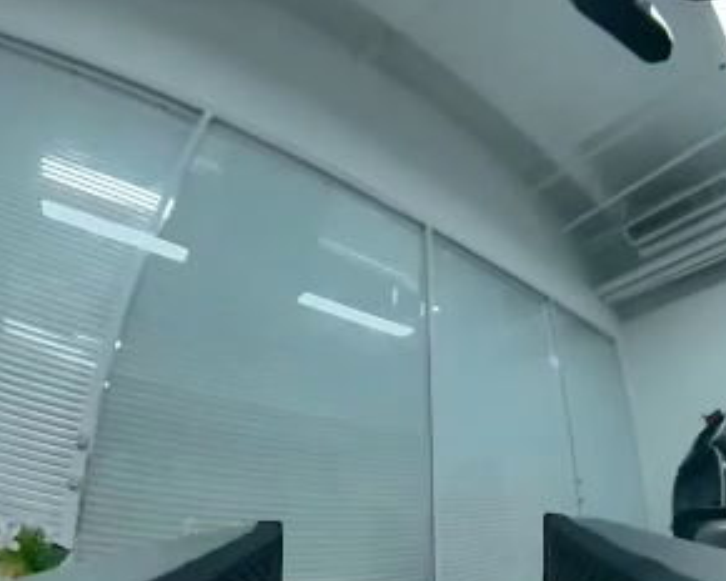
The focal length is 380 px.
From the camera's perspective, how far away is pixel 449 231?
189.6 centimetres

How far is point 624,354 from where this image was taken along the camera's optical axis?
2.694m

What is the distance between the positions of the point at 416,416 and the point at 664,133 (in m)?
2.596

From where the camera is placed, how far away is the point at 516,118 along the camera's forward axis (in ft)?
7.441

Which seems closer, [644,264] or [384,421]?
[384,421]

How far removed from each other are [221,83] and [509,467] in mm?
2032

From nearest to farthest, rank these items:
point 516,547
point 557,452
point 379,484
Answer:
point 379,484, point 516,547, point 557,452

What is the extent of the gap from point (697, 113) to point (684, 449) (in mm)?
2372

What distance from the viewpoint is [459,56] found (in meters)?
2.003

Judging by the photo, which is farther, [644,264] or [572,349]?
[644,264]

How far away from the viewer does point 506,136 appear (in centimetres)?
249.9

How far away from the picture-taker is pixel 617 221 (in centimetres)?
277.4

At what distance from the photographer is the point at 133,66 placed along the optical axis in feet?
4.092

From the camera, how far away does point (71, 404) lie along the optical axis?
2.546 ft

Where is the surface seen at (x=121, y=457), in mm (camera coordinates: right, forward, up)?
(-595, 794, -385)

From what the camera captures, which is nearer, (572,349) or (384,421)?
(384,421)

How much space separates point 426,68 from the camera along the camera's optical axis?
222.4cm

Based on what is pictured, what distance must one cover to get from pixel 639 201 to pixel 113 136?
11.072 feet

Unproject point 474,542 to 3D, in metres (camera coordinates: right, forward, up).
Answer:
(0.406, 1.195, -0.947)

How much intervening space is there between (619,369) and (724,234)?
4.287 feet

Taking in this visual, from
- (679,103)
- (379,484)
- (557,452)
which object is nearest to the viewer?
(379,484)

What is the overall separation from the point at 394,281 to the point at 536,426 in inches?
40.54

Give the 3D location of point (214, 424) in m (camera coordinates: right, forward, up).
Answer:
(-0.406, 0.953, -0.351)
